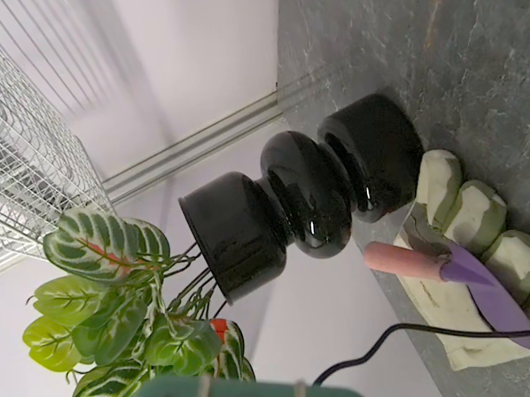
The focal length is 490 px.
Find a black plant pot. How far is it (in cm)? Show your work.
Pixel: (334, 177)
Endpoints: (279, 132), (337, 251)
Size in pixels = √((337 - 279)² + (251 - 132)²) = 132 px
True size ≈ 9.8 cm
Depth = focal length · true size / size in pixels = 490 · 9.8 / 132 = 36.4 cm
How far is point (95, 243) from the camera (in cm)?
34.4
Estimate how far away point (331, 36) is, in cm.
43.7
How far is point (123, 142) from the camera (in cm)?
70.6
